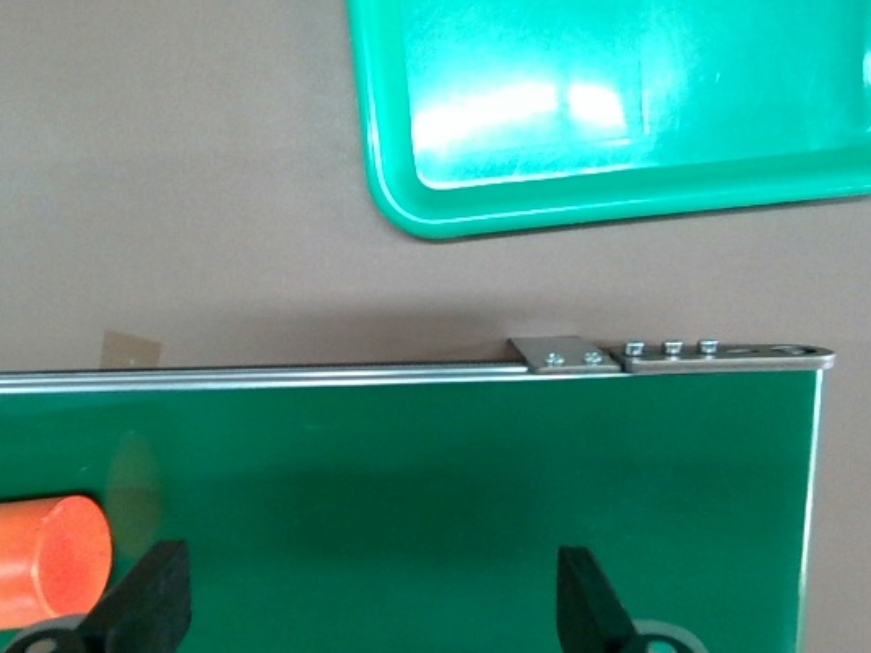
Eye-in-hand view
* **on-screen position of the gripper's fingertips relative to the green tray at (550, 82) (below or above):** below
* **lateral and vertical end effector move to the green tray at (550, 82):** right by 3 inches, up by 6 inches
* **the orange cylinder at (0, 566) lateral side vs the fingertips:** left
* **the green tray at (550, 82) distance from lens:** 11 inches
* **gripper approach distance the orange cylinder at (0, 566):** 2 inches
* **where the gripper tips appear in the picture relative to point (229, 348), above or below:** below
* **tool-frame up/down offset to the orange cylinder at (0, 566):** down by 1 inch
